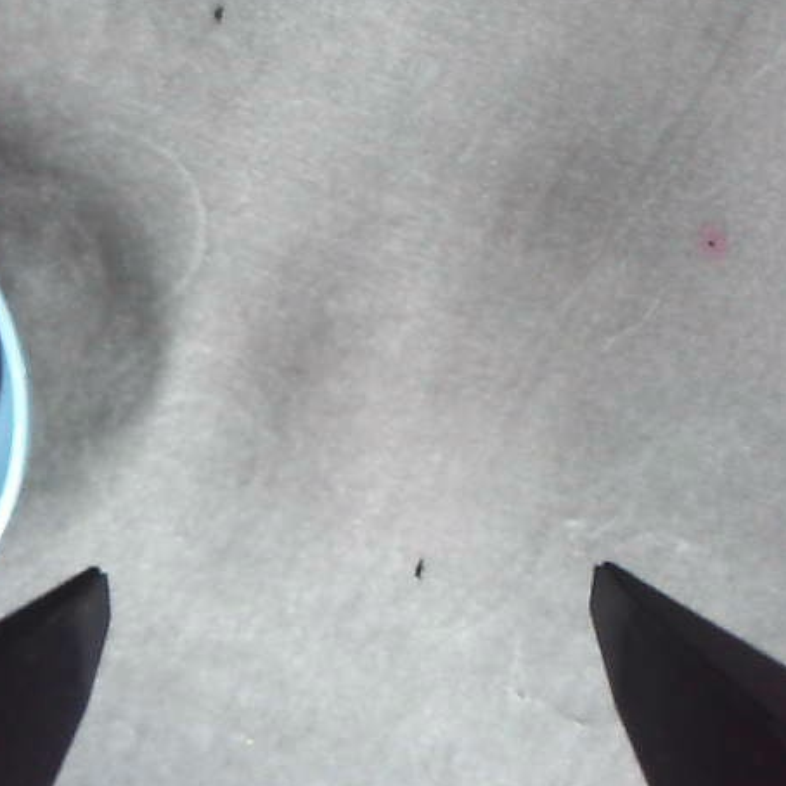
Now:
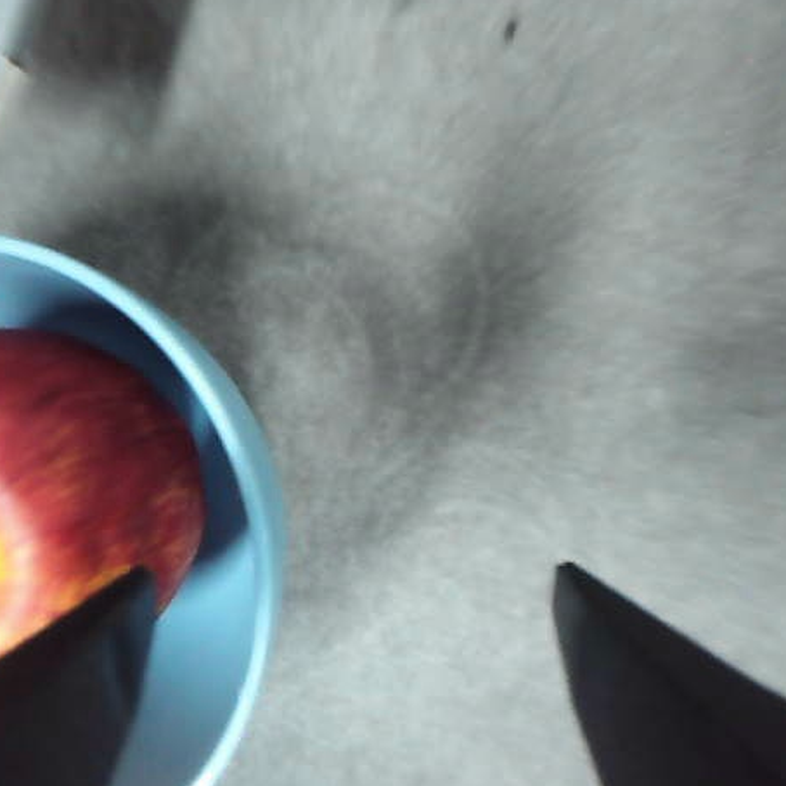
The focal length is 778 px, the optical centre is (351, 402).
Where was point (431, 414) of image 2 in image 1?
[158, 320]
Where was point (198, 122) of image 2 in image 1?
out of view
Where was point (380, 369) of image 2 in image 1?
[112, 281]
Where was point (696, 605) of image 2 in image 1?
[364, 464]
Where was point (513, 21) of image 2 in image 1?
[221, 6]
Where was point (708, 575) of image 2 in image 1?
[372, 441]
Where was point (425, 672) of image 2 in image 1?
[153, 541]
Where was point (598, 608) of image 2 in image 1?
on the gripper
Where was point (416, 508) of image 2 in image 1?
[145, 400]
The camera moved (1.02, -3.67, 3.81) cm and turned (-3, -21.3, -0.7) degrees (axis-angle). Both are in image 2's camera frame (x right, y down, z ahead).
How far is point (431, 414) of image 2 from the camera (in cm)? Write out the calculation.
In image 1: (158, 320)
Lens distortion: small
Corrected for the turn = (158, 320) rotated by (3, 21.3, 0.7) degrees = (453, 280)
Shift in y = 280 − 414 = -134 px
Pixels from centre = 280 − 402 = -122 px
Depth = (focal length × move down − pixels from centre × move ahead) / shift = (778 × (-3.67) − (-122) × 3.81) / (-134) = (-2855.26 − (-464.82)) / (-134) = -2390.44 / (-134) = 17.8 cm
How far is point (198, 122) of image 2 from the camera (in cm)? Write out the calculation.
In image 1: out of view, so can't triangulate
Depth ≈ 18.4 cm
